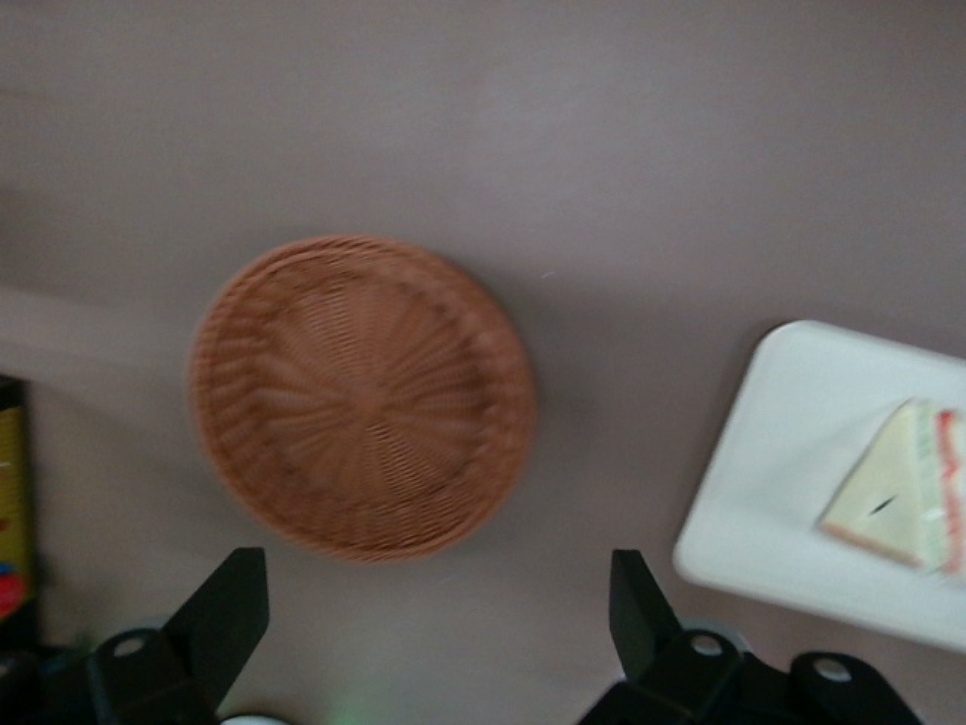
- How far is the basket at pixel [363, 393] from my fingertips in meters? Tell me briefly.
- The gap from the gripper tips to the basket at pixel [363, 393] is around 0.387 meters.
